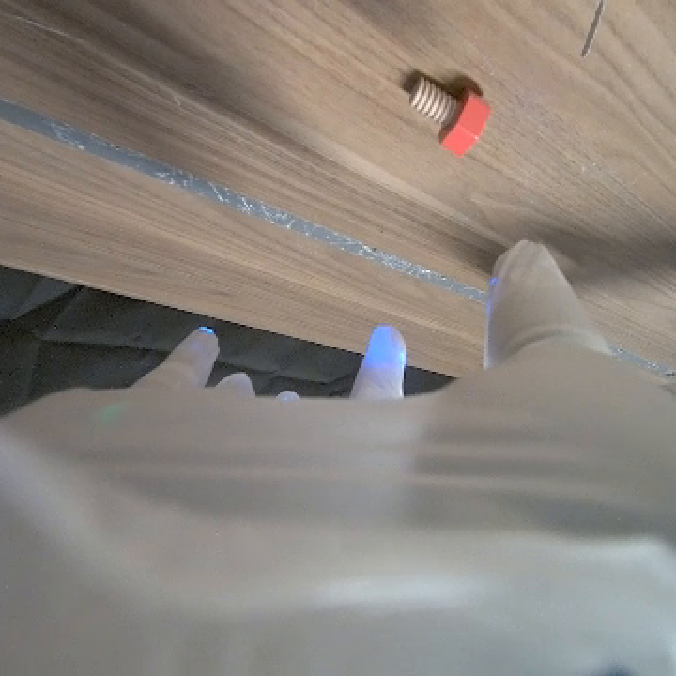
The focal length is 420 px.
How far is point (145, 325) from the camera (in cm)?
49.0
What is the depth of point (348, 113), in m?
0.21
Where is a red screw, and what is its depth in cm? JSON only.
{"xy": [462, 113], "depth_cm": 18.3}
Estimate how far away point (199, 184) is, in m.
0.27
